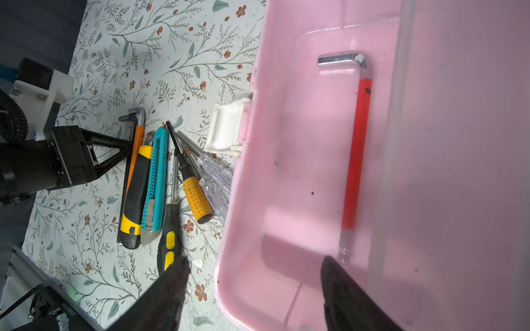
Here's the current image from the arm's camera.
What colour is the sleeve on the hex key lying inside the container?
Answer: Red
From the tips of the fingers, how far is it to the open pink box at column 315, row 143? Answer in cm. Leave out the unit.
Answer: 13.0
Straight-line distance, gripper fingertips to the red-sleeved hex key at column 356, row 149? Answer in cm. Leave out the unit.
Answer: 13.1
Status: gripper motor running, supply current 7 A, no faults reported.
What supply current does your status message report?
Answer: 7 A
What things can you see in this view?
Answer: Hex keys, screwdrivers, utility knives, a plastic box, a patterned cloth, part of a robot gripper
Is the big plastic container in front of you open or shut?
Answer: It is open, with no lid over the inside.
